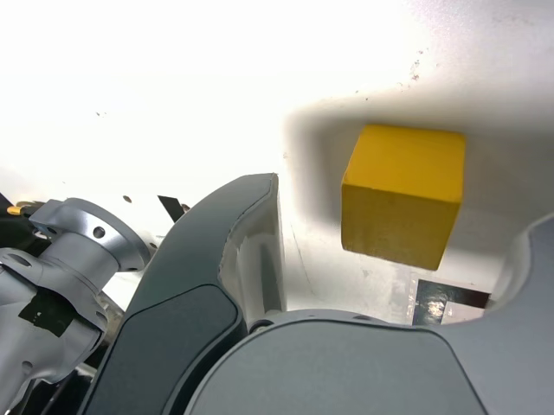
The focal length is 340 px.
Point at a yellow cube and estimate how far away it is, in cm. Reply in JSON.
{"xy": [402, 181], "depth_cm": 11.3}
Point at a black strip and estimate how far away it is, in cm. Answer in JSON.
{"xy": [171, 205], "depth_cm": 26.5}
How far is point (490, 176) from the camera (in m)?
0.143
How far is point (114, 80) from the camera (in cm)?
19.1
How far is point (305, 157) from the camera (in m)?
0.176
